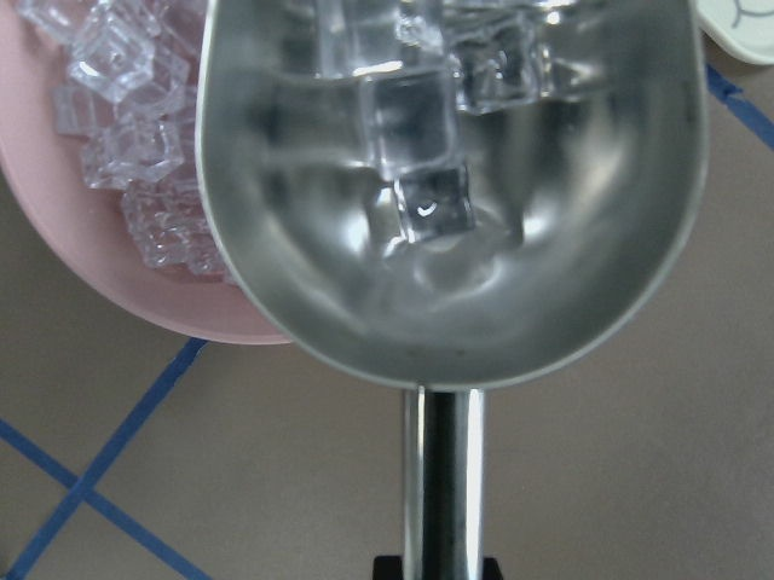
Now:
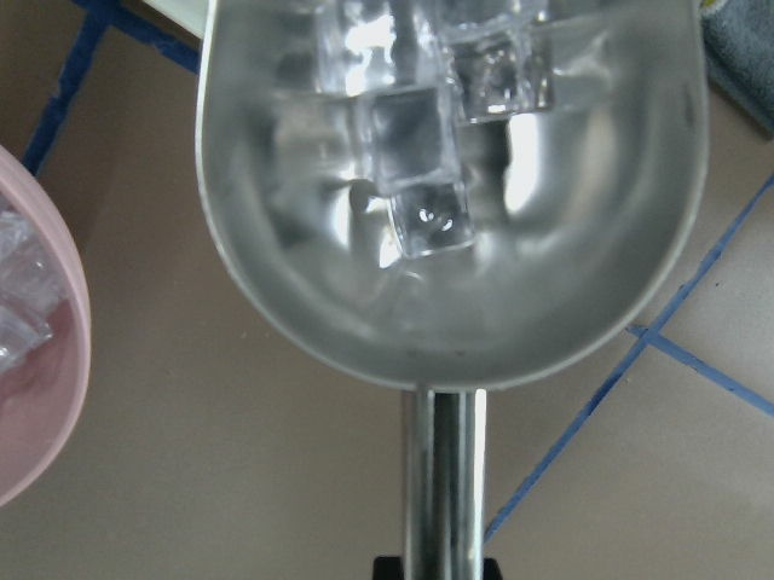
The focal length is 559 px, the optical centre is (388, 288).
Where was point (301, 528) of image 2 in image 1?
[563, 563]
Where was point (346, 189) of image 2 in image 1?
moved
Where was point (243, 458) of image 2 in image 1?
[525, 440]
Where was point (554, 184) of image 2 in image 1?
moved
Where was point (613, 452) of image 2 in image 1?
out of view
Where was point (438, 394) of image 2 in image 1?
moved
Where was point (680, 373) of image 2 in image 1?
out of view
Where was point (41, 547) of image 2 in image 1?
[284, 489]
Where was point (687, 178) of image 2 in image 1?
moved
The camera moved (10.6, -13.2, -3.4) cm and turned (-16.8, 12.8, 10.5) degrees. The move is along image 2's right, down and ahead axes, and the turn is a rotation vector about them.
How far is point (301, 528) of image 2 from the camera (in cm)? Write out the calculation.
In image 1: (563, 563)
Lens distortion: small
Without the rotation = (563, 563) rotated by (16.8, -12.8, -10.5) degrees = (451, 353)
Parallax in y = 353 − 528 = -175 px
Pixels from centre = 353 − 288 = 65 px
Depth = (focal length × move down − pixels from centre × move ahead) ÷ parallax = (559 × (-13.2) − 65 × (-3.4)) ÷ (-175) = (-7378.8 − (-221)) ÷ (-175) = -7157.8 ÷ (-175) = 40.9 cm
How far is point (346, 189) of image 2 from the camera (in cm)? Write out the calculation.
In image 1: it moved, so can't triangulate
Depth by eye ≈ 13.6 cm
